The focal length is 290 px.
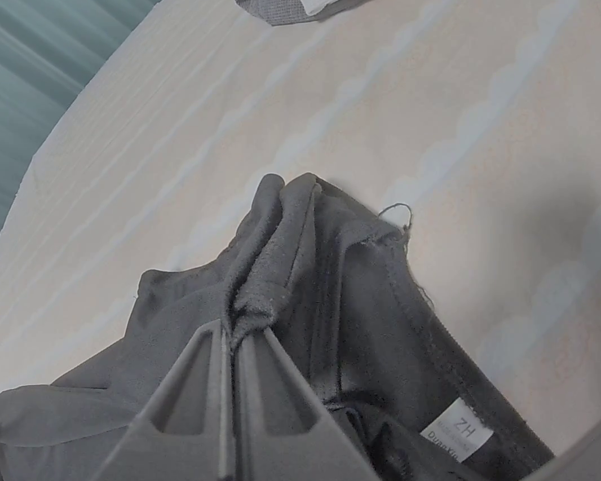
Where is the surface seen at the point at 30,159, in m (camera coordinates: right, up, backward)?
(-1.617, 0.418, -1.234)

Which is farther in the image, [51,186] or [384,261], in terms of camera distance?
[51,186]

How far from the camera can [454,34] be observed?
14.5cm

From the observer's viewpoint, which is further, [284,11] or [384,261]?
[284,11]

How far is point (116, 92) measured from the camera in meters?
0.491

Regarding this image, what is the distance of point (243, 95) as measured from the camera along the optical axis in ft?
0.750

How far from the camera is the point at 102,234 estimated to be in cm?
27.6

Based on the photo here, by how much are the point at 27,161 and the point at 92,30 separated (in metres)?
0.965

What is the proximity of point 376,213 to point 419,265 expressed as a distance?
3.2 centimetres

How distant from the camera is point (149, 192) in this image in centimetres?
25.4

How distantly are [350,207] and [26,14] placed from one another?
5.295 ft

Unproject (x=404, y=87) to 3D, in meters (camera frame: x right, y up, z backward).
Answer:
(0.064, 0.083, -0.153)

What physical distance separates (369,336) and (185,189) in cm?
17.9

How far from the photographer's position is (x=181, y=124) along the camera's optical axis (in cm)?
26.9

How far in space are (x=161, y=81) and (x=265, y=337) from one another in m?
0.420

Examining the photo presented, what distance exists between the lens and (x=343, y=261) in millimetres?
130

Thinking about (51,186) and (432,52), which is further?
(51,186)

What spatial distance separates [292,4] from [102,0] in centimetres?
130.3

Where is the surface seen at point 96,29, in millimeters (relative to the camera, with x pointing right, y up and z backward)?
(-902, 942, -879)

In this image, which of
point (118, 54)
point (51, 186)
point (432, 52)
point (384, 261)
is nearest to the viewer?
point (384, 261)

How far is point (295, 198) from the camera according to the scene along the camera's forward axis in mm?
137

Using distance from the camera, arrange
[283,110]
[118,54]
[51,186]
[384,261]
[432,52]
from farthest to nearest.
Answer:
[118,54] > [51,186] > [283,110] > [432,52] > [384,261]

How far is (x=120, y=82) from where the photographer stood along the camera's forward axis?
514mm
